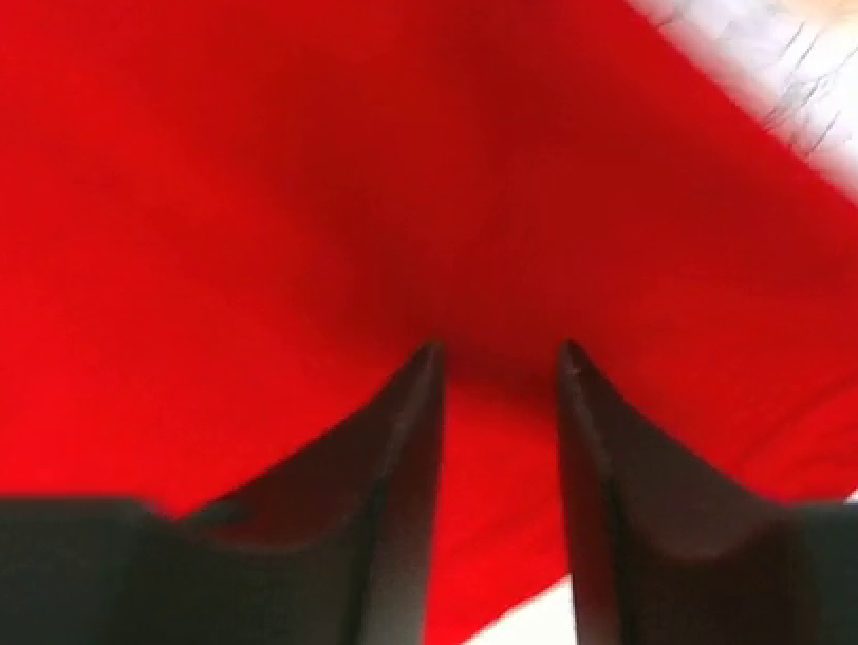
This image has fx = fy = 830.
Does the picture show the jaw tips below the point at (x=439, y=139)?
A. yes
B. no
A. yes

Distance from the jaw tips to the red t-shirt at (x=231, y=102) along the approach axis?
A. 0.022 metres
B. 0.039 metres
A. 0.022 metres

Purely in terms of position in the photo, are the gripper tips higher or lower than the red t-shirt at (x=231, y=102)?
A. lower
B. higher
A. lower

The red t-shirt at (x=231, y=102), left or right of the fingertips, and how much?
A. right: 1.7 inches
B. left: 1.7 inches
B. left: 1.7 inches

